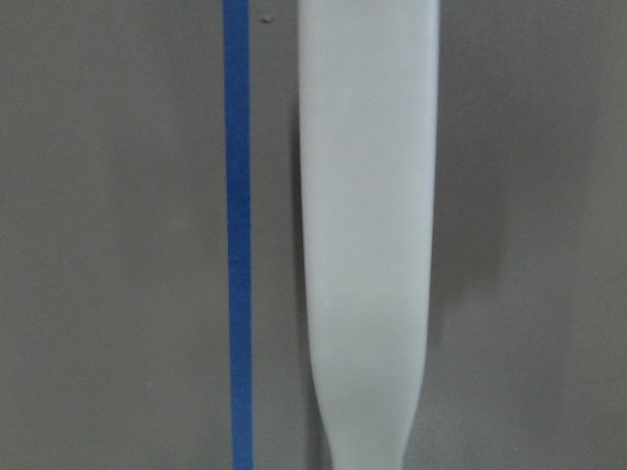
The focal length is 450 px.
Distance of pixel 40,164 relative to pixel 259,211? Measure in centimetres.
9.4
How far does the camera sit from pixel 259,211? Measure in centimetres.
18.9
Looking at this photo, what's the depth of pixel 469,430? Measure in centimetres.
20.8
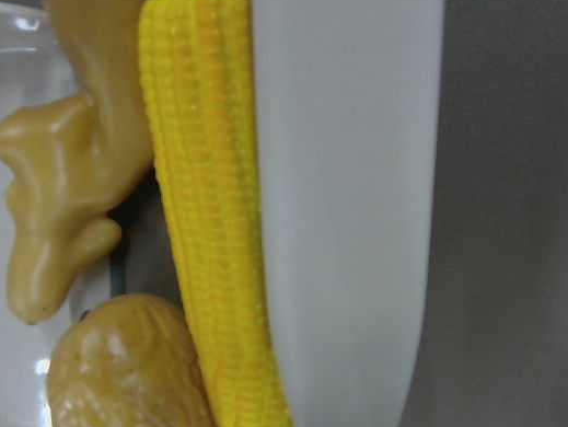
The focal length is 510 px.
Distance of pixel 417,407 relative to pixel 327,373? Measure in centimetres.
9.7
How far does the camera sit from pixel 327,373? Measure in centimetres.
10.9
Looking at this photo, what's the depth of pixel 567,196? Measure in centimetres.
16.3
